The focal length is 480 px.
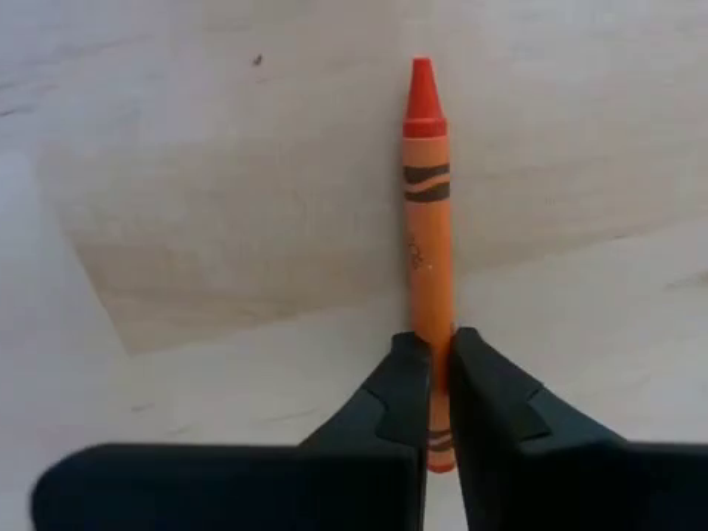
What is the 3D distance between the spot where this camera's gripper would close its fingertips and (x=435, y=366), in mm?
18

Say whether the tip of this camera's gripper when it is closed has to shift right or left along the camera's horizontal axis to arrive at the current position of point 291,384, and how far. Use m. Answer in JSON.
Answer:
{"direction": "left", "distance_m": 0.032}

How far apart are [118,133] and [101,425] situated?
2.28 inches

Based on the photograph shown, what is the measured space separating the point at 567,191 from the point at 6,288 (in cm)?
10.1

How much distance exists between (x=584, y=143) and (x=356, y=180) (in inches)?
1.65

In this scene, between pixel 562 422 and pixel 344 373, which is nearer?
pixel 562 422

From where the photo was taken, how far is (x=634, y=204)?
8.8 centimetres

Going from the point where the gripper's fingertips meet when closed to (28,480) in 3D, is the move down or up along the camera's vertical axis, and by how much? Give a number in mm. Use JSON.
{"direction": "down", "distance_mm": 24}

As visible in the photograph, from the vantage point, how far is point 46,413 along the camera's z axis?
9.7 centimetres

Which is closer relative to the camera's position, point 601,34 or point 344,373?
point 601,34

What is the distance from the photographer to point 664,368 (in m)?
0.103

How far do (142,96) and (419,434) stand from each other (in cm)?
6.5

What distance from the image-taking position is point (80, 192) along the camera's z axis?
82 mm

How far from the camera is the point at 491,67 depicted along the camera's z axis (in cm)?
7.8

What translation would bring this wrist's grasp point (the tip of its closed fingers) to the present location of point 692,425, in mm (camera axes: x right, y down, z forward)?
(64, 20, 2)

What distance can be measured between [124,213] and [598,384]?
102 millimetres

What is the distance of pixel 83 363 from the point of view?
0.306 feet

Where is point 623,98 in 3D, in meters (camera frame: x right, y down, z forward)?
(0.048, -0.030, 0.081)

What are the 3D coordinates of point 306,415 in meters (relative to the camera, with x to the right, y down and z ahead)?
(-0.010, 0.031, 0.101)

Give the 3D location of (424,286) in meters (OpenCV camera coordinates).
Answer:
(0.013, 0.004, 0.087)

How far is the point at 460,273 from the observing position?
0.300ft

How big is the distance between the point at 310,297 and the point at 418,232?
0.024 metres

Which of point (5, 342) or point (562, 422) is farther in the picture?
point (5, 342)

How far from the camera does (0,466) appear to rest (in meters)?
0.101

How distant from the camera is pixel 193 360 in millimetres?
95
